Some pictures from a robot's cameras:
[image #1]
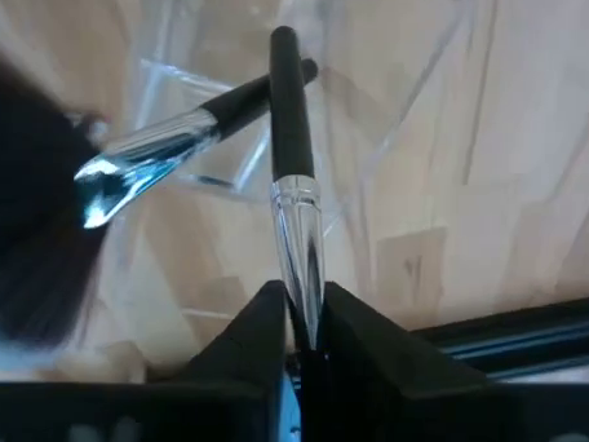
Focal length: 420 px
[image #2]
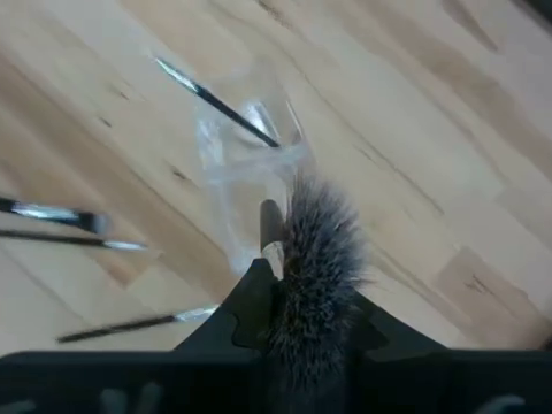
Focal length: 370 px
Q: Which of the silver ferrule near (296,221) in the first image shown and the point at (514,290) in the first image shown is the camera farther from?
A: The point at (514,290) in the first image shown.
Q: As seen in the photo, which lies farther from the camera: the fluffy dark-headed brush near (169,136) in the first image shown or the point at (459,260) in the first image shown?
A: The point at (459,260) in the first image shown.
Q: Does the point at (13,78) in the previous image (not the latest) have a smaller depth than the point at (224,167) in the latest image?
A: Yes.
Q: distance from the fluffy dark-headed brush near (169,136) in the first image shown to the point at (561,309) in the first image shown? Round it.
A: Roughly 34 cm.
